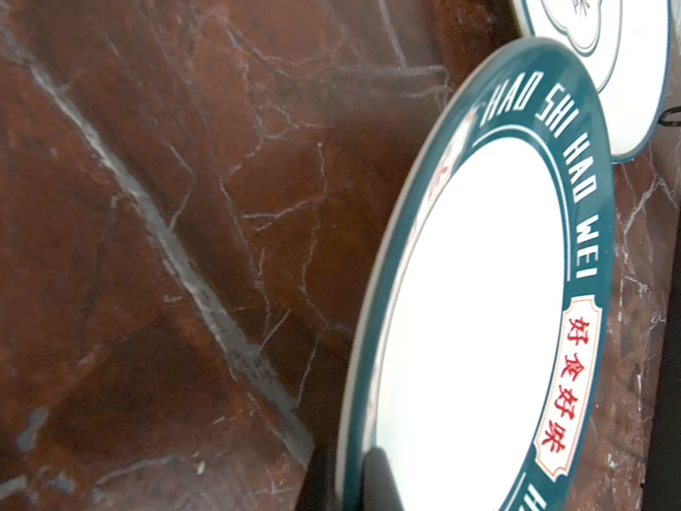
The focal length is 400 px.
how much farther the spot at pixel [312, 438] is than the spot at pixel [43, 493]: 4 cm
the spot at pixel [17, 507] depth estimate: 9 cm
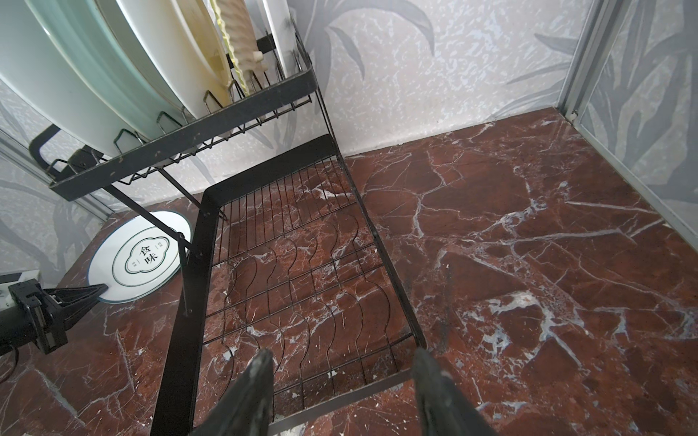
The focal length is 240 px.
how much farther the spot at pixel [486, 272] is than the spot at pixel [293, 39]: 10 cm
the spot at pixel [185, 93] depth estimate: 21 cm
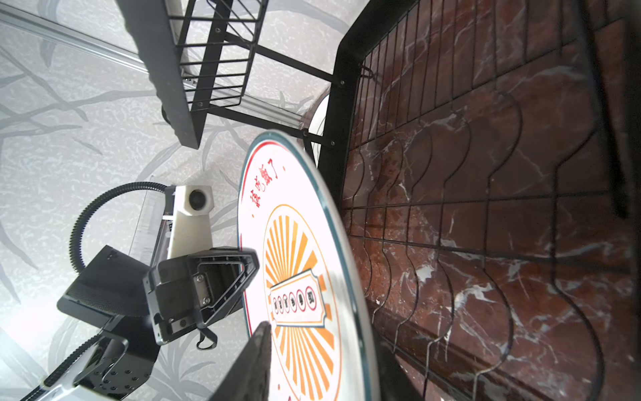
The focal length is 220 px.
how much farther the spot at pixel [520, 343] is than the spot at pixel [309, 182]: 6 cm
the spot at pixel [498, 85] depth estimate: 19 cm
